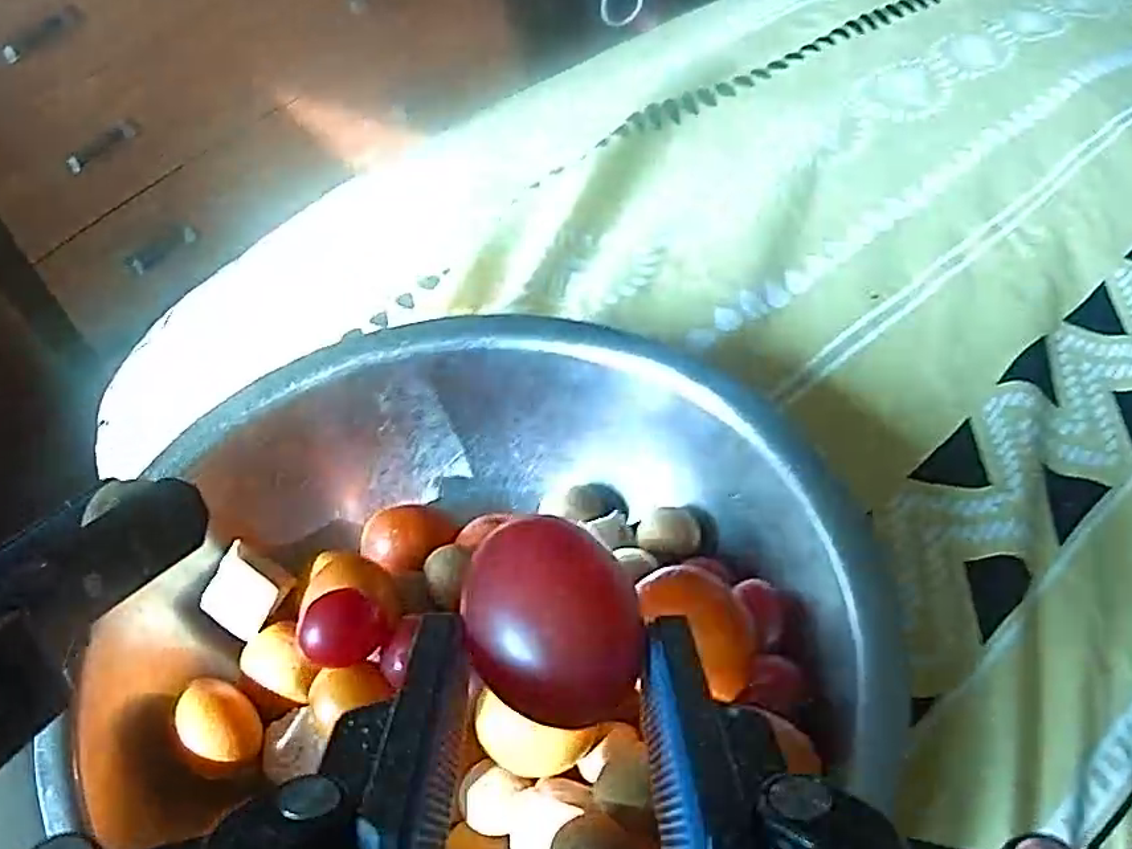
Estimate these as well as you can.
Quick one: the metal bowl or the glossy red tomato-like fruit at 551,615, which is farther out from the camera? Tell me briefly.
It would be the metal bowl.
